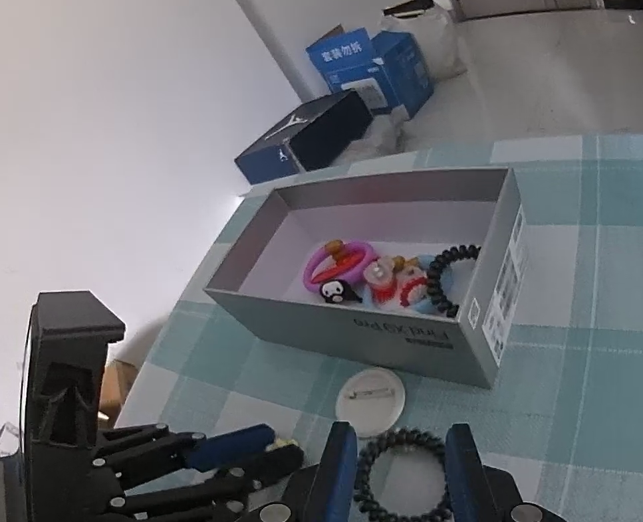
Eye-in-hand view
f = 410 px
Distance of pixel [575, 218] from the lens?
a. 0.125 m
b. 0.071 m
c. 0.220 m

c. 0.220 m

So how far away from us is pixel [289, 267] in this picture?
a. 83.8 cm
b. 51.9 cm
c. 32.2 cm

c. 32.2 cm

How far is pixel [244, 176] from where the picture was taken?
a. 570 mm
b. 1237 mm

b. 1237 mm

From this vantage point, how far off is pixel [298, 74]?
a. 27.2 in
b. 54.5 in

b. 54.5 in

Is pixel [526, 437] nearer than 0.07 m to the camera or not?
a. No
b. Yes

a. No

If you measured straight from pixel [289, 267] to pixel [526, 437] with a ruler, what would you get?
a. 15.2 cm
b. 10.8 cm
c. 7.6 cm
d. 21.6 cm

d. 21.6 cm

